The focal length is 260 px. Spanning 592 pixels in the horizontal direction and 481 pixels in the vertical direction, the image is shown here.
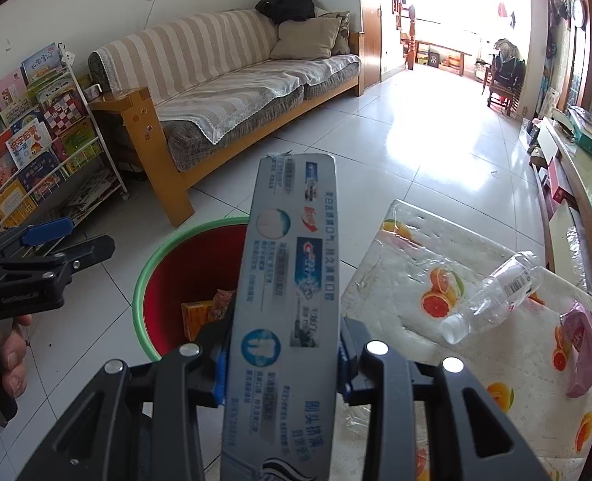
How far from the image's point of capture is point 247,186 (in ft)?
3.834

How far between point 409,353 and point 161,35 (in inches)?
64.58

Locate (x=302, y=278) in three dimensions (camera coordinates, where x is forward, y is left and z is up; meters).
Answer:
(0.094, -0.002, -0.014)

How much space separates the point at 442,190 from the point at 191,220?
3.824 feet

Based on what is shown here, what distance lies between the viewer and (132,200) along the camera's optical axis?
1.186 metres

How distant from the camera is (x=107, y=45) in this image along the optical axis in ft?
2.478

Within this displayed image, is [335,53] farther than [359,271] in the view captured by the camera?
Yes

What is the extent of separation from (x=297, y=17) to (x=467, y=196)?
169.8 centimetres

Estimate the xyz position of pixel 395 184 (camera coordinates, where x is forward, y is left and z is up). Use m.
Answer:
(1.125, -0.465, 0.255)

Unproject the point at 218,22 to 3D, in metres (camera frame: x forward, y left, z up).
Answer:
(1.142, 0.466, 1.372)

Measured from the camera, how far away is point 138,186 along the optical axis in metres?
1.267

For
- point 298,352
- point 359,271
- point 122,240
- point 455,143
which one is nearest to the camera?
point 298,352

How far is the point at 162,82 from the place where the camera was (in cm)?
108.3

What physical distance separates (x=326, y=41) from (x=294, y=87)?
0.729 m

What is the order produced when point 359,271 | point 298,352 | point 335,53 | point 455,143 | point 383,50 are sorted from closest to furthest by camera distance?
1. point 298,352
2. point 359,271
3. point 455,143
4. point 335,53
5. point 383,50

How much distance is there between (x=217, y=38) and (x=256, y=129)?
80.7cm

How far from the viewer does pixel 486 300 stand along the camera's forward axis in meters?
0.231

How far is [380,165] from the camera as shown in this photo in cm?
123.2

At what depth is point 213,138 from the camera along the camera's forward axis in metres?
0.922

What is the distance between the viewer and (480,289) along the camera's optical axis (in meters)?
0.243

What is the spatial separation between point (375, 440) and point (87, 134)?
139.7 centimetres

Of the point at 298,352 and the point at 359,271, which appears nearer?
the point at 298,352
